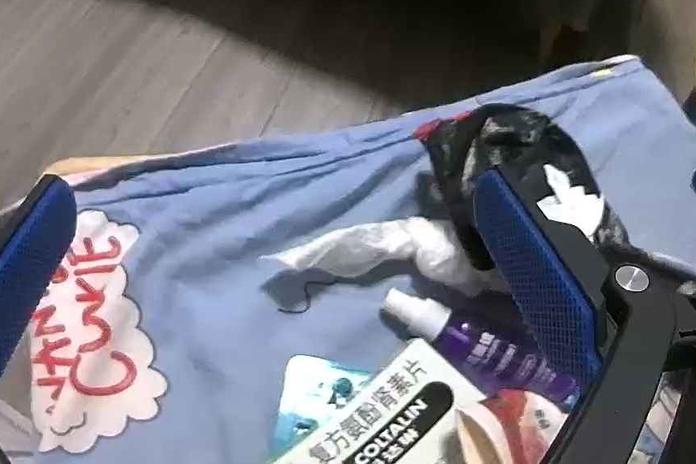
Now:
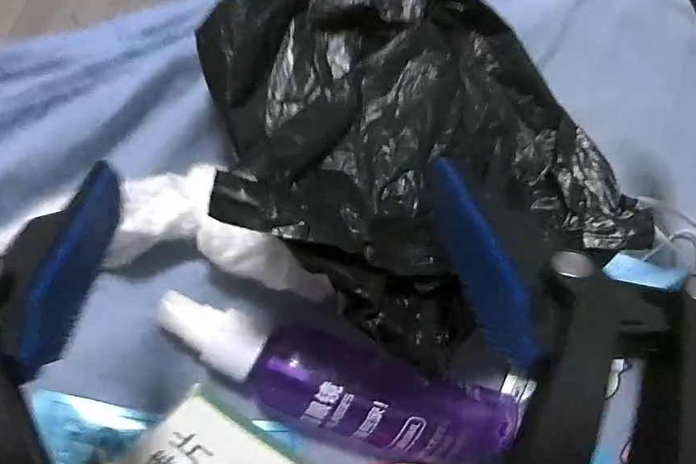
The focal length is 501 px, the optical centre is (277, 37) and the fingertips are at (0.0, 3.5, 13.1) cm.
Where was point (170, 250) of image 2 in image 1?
[390, 266]
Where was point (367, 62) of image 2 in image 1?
[510, 164]
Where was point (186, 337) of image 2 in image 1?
[401, 315]
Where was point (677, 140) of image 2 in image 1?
[681, 223]
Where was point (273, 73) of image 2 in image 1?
[465, 165]
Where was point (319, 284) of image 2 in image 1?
[481, 281]
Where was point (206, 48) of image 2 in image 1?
[430, 151]
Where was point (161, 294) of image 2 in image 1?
[385, 292]
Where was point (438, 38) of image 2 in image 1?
[546, 154]
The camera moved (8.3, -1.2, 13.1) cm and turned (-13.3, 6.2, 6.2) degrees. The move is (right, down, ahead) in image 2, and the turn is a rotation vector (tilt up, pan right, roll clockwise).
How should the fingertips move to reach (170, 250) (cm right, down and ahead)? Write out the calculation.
In image 1: (390, 266)
Lens distortion: too large to triangulate
Depth by eye ≈ 16.6 cm
Right of the camera ≈ -3.9 cm
Down from the camera ≈ 7.7 cm
Offset = (right, down, depth) - fingertips = (-3.9, 7.7, 16.6) - (0.0, 3.5, 13.1) = (-3.9, 4.2, 3.5) cm
Between the fingers? no
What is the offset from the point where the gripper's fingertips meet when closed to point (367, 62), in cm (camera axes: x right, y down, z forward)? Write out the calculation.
In image 1: (510, 164)
Lens distortion: too large to triangulate
Depth by eye ≈ 15.1 cm
Right of the camera = (x - centre x) · depth / focal length = (367 - 277) · 15.1 / 501 = 2.7 cm
Down from the camera = (y - centre y) · depth / focal length = (62 - 37) · 15.1 / 501 = 0.8 cm
Offset = (right, down, depth) - fingertips = (2.7, 0.8, 15.1) - (0.0, 3.5, 13.1) = (2.7, -2.7, 2.0) cm
Between the fingers? no
